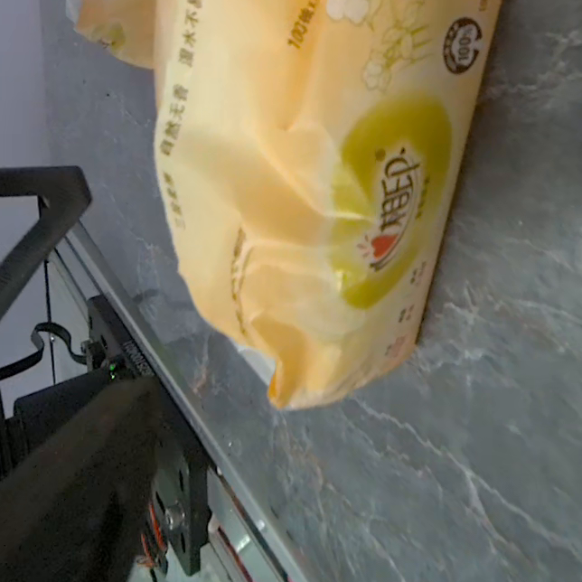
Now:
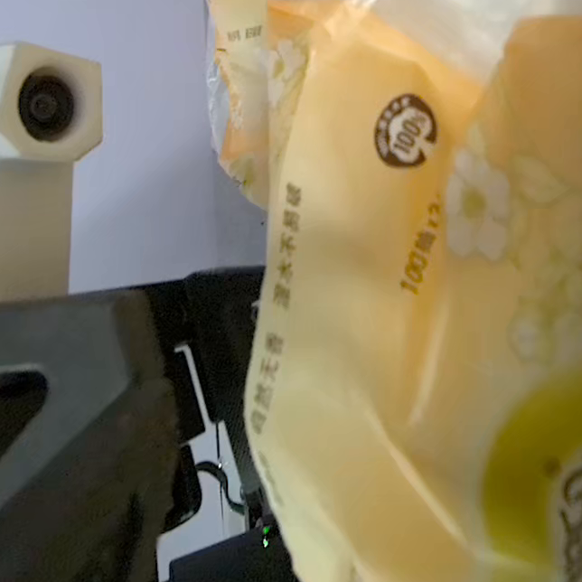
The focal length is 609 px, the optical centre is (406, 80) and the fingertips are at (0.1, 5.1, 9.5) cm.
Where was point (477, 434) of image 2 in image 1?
[335, 136]
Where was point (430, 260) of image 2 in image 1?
[309, 27]
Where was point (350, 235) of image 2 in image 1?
[247, 9]
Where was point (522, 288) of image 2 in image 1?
[374, 43]
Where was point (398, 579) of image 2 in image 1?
[270, 233]
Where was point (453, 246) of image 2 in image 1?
[329, 13]
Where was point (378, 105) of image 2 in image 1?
out of view
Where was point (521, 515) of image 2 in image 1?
[358, 184]
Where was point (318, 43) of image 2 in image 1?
out of view
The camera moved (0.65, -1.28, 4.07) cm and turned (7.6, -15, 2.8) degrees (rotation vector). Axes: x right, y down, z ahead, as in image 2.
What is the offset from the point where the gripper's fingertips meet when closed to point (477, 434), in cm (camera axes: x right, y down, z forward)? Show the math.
Same point in image 1: (335, 136)
Lens distortion: small, but non-square pixels can throw off triangulation
Depth ≈ 7.7 cm
Right of the camera ≈ 0.9 cm
Down from the camera ≈ 4.1 cm
Offset = (right, down, depth) − fingertips = (0.9, 4.1, 7.7) − (0.1, 5.1, 9.5) = (0.8, -1.0, -1.8) cm
Between the fingers? maybe
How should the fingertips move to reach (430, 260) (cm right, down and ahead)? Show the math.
Same point in image 1: (309, 27)
Lens distortion: small, but non-square pixels can throw off triangulation
Depth ≈ 8.2 cm
Right of the camera = (x − centre x) × depth / focal length = (430 − 406) × 8.2 / 609 = 0.3 cm
Down from the camera = (y − centre y) × depth / focal length = (260 − 80) × 8.2 / 609 = 2.4 cm
Offset = (right, down, depth) − fingertips = (0.3, 2.4, 8.2) − (0.1, 5.1, 9.5) = (0.2, -2.7, -1.3) cm
Between the fingers? no
